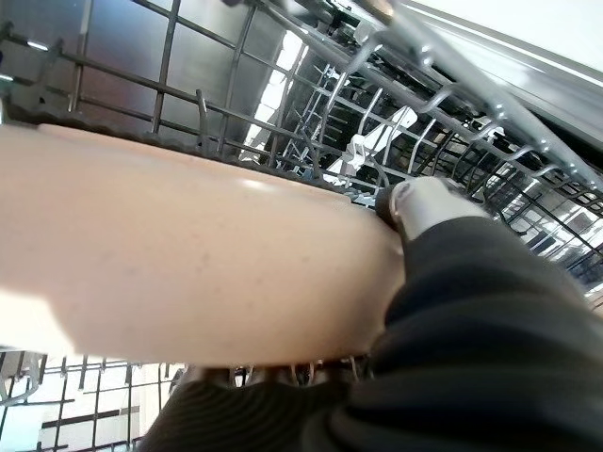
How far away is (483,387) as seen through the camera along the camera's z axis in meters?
0.042

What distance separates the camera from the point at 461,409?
4.2 centimetres

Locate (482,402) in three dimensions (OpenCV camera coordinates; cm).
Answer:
(2.6, 2.4, 4.1)

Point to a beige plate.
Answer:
(188,273)

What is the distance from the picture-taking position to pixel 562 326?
0.045m

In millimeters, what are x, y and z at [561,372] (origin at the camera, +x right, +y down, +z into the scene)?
(37, 20, 41)

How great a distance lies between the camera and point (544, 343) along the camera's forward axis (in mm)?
43

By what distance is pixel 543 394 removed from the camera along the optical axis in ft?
0.129

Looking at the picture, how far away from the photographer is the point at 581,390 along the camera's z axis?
0.039m

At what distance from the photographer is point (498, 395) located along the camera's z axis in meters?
0.041

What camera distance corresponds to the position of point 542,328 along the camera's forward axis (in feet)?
0.147
